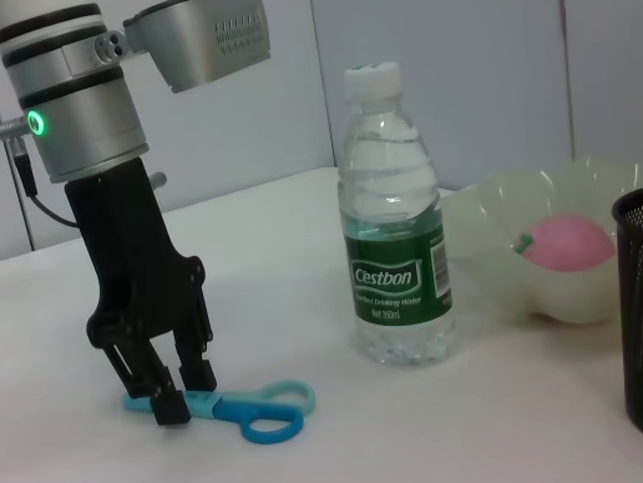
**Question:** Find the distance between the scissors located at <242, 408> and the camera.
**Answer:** Approx. 42.7 centimetres.

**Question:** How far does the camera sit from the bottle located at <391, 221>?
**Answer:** Approx. 42.7 centimetres.

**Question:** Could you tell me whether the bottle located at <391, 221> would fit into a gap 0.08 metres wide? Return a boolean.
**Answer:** True

